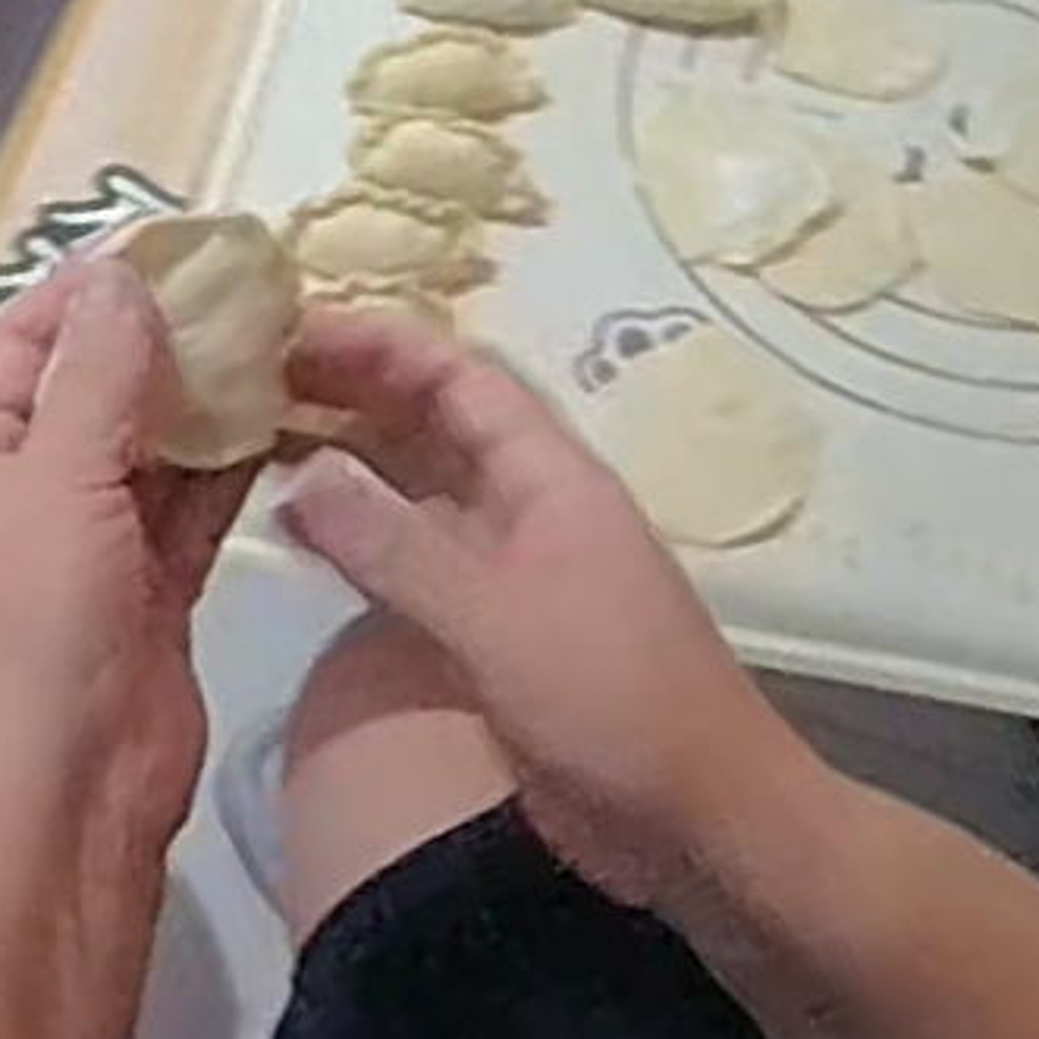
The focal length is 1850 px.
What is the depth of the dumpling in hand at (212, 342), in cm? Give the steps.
Opposite edges: (202, 212), (202, 471)
Actual span ~ 5.7 cm
Span in pixels = 471 - 212 = 259 px
Distance from the camera = focal length * actual span / span in pixels = 1850 * 5.7 / 259 = 40.7 cm
